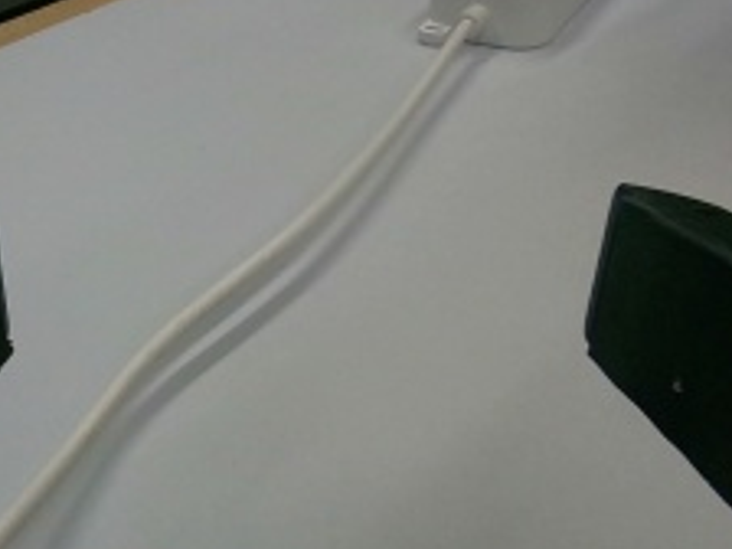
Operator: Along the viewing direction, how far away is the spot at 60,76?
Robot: 40.9 cm.
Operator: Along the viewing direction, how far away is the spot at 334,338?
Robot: 24.5 cm.
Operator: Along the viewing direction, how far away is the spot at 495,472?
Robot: 20.7 cm.
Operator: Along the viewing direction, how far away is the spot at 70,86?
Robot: 39.8 cm.
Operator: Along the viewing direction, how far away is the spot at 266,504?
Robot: 19.9 cm.
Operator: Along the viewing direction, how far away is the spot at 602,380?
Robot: 23.0 cm.
